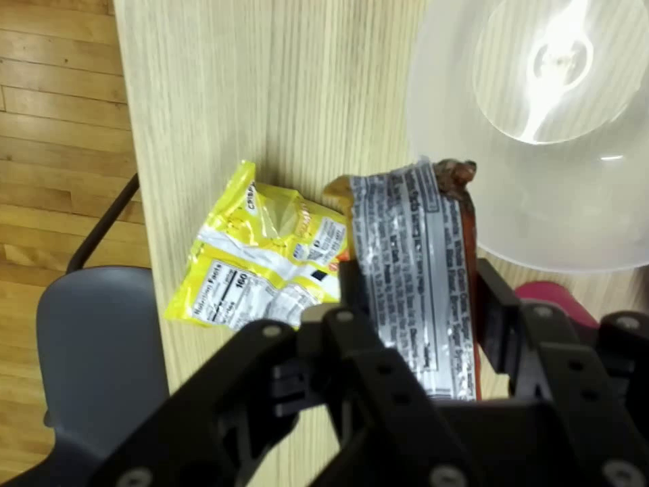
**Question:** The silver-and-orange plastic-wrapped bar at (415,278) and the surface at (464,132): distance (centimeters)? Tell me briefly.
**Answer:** roughly 19.1 cm

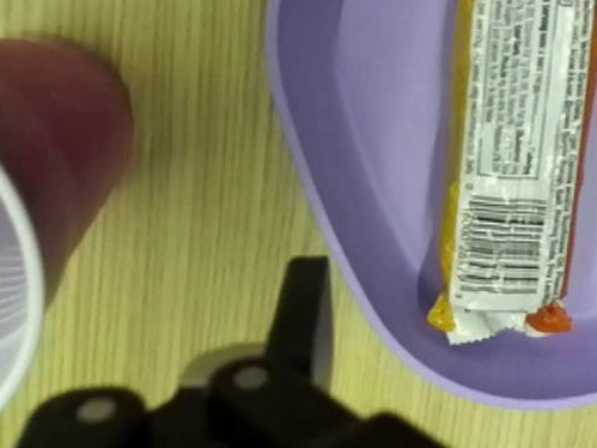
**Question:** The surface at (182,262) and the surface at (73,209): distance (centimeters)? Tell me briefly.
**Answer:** roughly 9.4 cm

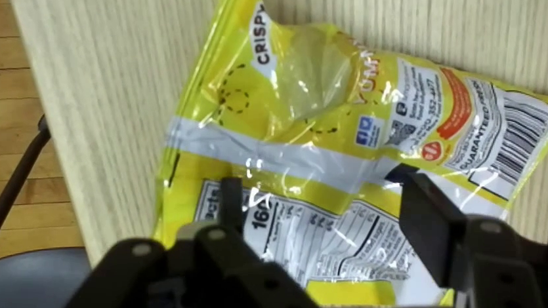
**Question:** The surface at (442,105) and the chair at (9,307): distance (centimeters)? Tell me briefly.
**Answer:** roughly 56.3 cm

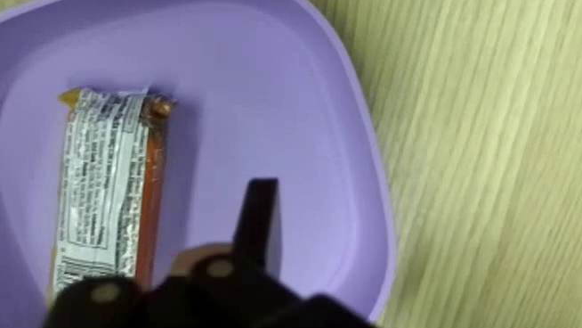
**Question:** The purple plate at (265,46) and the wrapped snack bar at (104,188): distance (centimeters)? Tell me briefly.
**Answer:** roughly 9.0 cm

